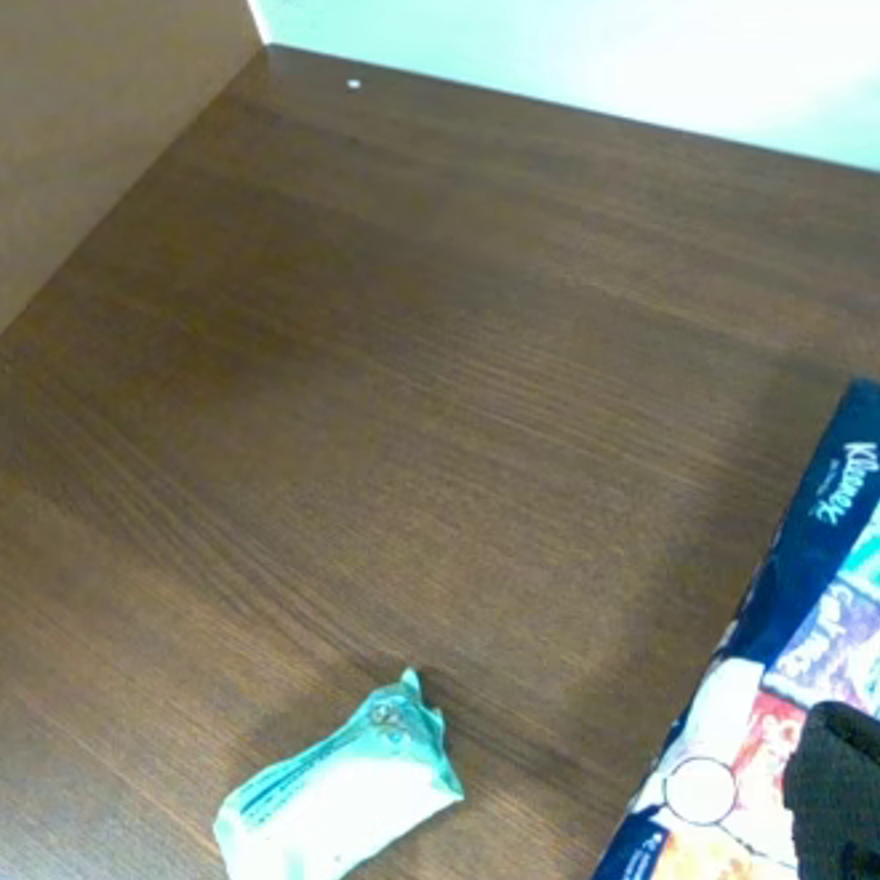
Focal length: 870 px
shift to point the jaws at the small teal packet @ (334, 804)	1.4 centimetres left, then 22.4 centimetres down
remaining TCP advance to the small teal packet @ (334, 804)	19.2 centimetres
